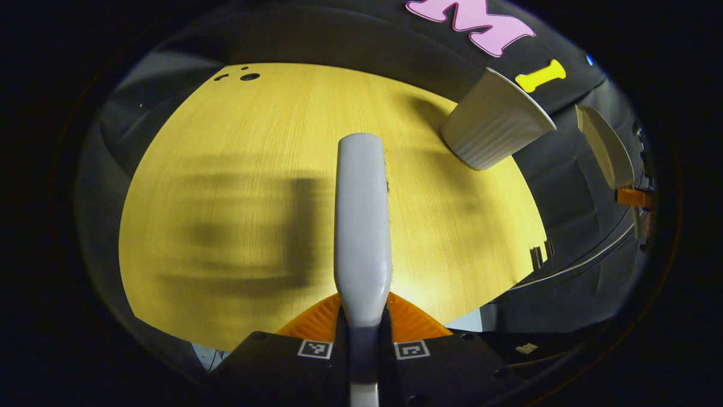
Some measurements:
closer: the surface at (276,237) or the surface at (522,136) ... the surface at (276,237)
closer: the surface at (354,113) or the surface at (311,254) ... the surface at (311,254)
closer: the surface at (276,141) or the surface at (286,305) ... the surface at (286,305)
